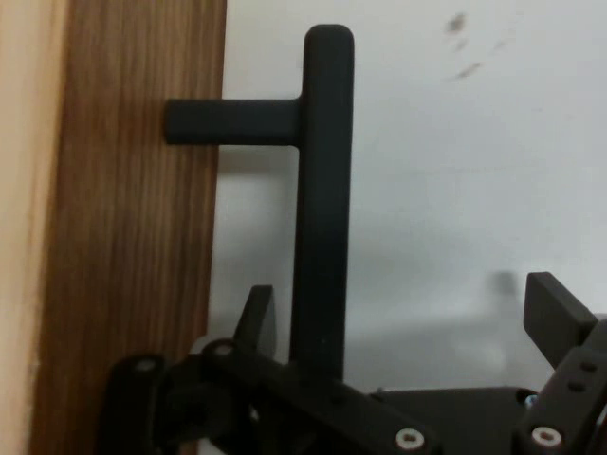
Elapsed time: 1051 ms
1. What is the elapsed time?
The elapsed time is 1051 ms.
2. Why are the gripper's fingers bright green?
The gripper's fingers are black, not bright green.
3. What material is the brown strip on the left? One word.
Wood
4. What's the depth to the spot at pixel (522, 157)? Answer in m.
0.20 m
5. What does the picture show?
A black bar-shaped handle is seen close up between the black fingers of a gripper, with brown wood on the left and a pale surface behind.
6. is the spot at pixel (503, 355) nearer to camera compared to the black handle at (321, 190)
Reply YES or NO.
NO
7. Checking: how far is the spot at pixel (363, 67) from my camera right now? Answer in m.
0.21 m
